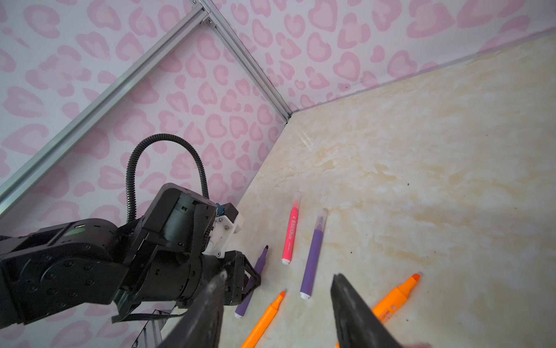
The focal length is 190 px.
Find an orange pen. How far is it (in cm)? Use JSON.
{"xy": [271, 311], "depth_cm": 30.0}
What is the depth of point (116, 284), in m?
0.18
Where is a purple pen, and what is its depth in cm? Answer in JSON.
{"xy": [307, 282], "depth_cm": 28.8}
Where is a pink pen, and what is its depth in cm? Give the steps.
Location: (290, 236)
Endpoints: (285, 264), (297, 191)
Apparent span = √((297 - 285)² + (264 - 191)²) = 74 px
Real span ≈ 14.1 cm
Distance = focal length · real span / apparent span = 190 · 14.1 / 74 = 36.2 cm
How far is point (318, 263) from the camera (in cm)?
30.6
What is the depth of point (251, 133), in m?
0.70
